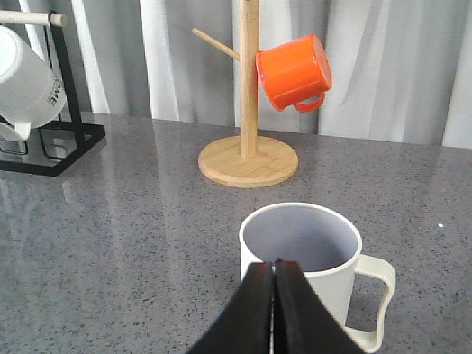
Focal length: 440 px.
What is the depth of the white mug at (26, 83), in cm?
49.5
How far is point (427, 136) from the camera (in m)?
0.677
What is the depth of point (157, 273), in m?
0.409
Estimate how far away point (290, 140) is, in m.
0.666
